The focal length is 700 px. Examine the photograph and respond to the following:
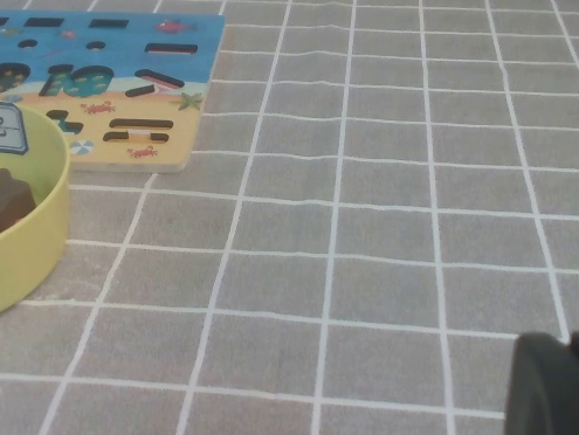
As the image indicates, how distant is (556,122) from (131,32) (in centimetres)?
29.0

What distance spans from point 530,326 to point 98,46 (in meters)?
0.344

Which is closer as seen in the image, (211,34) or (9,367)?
(9,367)

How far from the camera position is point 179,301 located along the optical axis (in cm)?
30.4

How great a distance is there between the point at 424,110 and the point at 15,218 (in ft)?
0.768

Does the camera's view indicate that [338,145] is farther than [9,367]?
Yes

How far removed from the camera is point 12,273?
0.287 meters

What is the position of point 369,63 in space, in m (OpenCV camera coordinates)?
(0.052, -0.100, 0.465)

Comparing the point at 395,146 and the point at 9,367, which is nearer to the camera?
the point at 9,367

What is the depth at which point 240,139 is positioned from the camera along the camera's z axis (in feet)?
1.313

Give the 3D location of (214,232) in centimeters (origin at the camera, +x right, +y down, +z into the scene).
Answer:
(-3.6, 0.7, 33.9)

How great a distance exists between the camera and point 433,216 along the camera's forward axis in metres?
0.343

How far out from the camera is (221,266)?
0.321 metres

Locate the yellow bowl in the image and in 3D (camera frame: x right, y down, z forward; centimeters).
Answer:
(32, 241), at (-10.4, 1.0, 28.9)

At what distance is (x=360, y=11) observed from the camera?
527mm

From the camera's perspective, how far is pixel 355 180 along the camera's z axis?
36.8 centimetres

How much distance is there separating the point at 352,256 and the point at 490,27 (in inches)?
10.12

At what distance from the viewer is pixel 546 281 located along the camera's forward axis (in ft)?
1.010
